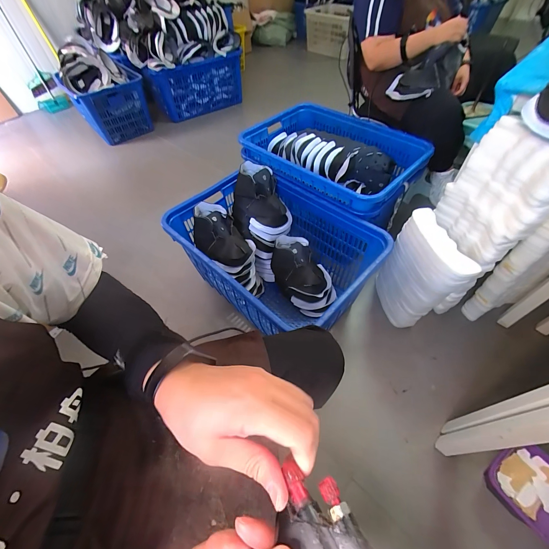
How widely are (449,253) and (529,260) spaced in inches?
11.16

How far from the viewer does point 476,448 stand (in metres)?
0.688

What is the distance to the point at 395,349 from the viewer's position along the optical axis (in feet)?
3.502

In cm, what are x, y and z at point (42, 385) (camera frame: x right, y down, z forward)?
(-22.5, 10.8, 25.9)

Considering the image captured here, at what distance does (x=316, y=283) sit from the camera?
3.576 ft

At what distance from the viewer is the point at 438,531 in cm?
76.2

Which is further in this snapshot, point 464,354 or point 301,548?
point 464,354

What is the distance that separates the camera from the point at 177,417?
211mm

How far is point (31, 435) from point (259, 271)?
1049 mm

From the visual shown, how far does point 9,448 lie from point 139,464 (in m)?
0.154

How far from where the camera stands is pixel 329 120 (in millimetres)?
1396

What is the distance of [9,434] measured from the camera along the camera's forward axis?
0.231 m

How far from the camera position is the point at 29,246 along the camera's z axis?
0.909 ft

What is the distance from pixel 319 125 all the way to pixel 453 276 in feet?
3.678

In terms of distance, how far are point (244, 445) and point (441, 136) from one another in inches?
61.64

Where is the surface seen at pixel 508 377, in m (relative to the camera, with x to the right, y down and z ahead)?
(0.907, 0.399, 1.034)

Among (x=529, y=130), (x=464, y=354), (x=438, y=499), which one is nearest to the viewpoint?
(x=529, y=130)

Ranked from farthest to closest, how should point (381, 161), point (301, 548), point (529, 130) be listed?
1. point (381, 161)
2. point (529, 130)
3. point (301, 548)

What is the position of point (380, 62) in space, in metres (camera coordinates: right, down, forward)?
(0.503, -1.004, 1.265)

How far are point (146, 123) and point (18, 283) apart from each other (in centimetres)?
269.4

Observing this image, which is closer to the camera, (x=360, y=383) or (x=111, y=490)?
(x=111, y=490)

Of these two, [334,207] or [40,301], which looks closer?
[40,301]

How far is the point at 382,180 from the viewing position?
1.253 metres
